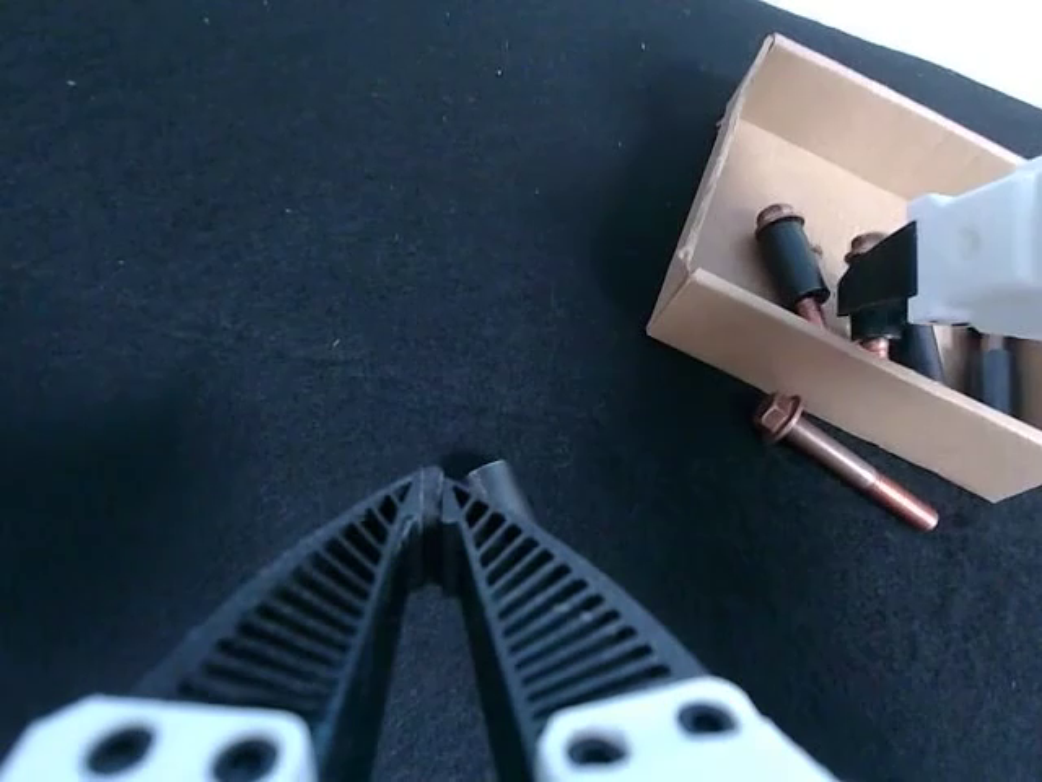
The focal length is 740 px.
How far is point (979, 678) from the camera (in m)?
0.237
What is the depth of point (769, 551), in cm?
24.5
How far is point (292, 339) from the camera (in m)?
0.243
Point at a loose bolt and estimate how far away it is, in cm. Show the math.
Pixel: (845, 473)
Opposite edges: (761, 404), (932, 508)
Size in the image = √((932 - 761)² + (508 - 404)²) = 200 px
Actual size ≈ 6.8 cm
Distance = focal length · actual size / size in the image = 740 · 6.8 / 200 = 25.2 cm
